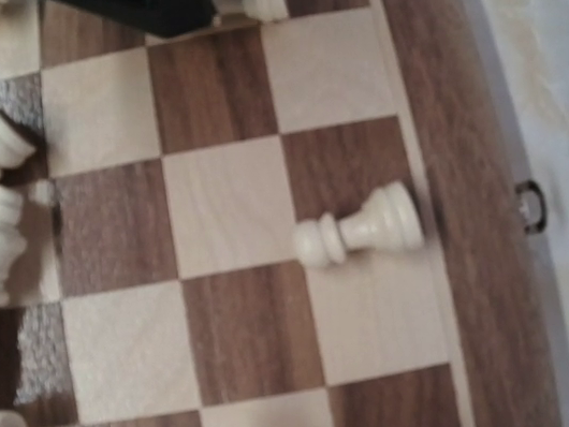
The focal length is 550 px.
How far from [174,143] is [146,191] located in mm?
14

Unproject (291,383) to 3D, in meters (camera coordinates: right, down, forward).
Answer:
(0.002, 0.039, 0.124)

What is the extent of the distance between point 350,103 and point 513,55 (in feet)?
0.219

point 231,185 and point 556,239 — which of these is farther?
point 556,239

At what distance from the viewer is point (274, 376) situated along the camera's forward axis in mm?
124

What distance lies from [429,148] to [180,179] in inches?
2.42

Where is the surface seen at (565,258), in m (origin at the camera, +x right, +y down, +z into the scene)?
(0.083, 0.013, 0.152)

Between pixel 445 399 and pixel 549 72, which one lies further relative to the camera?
pixel 549 72

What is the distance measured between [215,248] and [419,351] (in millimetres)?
54

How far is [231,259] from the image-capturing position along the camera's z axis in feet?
0.421

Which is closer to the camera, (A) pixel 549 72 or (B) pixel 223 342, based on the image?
(B) pixel 223 342

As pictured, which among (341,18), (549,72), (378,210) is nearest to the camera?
(378,210)

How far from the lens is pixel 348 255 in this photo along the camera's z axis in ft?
0.422

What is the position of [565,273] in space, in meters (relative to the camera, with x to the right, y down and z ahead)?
(0.083, 0.017, 0.151)

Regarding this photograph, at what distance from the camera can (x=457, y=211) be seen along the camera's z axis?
0.426ft

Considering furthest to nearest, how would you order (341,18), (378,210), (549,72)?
(549,72) → (341,18) → (378,210)

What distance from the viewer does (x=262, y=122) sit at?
13.4 centimetres

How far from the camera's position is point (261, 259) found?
128 millimetres

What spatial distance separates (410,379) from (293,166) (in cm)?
5.8

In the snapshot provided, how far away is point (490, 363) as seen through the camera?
12.4 cm

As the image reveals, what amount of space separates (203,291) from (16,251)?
0.045 meters

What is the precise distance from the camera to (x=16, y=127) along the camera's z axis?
0.426 feet

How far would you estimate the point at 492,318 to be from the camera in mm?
126
